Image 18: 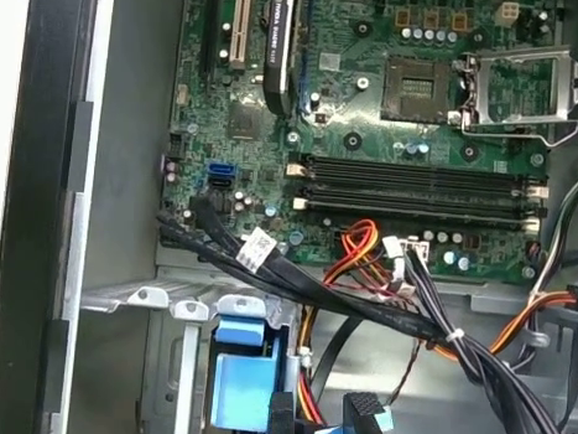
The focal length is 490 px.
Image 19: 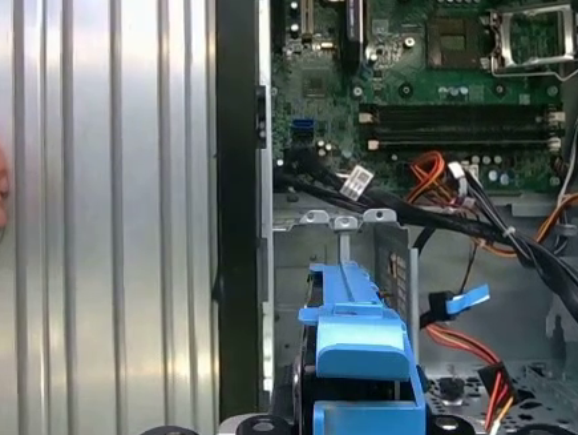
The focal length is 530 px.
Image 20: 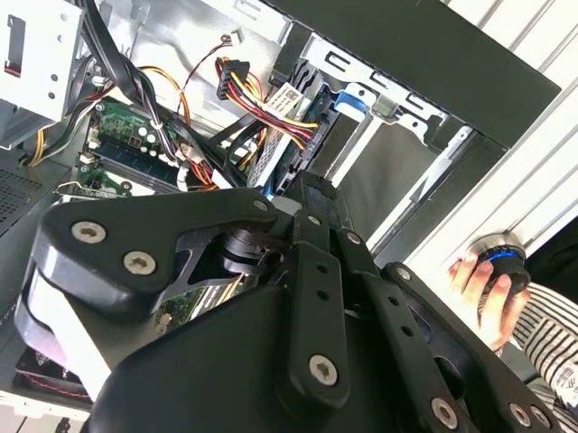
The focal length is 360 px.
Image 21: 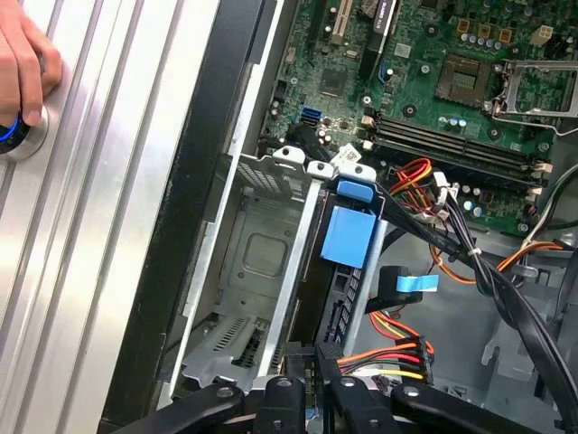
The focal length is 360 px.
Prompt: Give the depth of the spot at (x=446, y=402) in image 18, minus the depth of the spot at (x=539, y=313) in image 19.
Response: -10.8 cm

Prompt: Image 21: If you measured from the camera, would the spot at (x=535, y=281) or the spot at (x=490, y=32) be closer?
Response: the spot at (x=535, y=281)

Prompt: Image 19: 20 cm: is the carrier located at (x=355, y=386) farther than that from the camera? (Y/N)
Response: N

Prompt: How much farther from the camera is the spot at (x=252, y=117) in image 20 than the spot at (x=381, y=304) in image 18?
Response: 4.1 cm

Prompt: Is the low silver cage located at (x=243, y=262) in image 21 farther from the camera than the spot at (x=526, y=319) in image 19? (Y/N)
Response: N

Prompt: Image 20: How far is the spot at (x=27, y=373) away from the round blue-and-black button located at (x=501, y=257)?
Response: 51.7 cm

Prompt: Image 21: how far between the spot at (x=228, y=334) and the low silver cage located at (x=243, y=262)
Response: 8.5 cm

